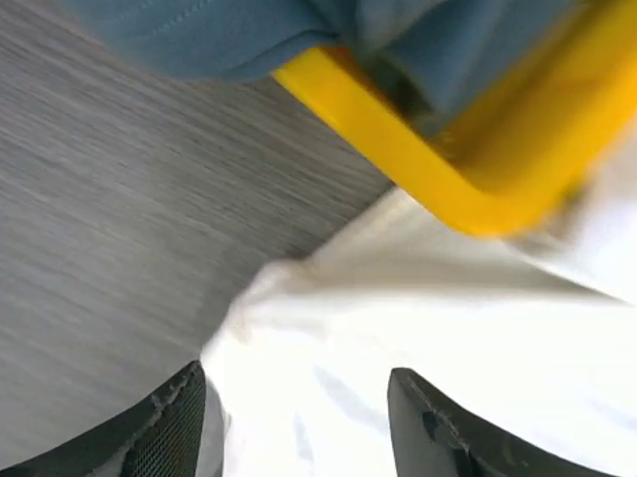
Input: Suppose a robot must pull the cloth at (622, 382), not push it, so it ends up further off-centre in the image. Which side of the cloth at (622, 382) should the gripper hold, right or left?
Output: right
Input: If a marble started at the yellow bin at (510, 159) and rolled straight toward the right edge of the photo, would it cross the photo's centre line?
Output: no
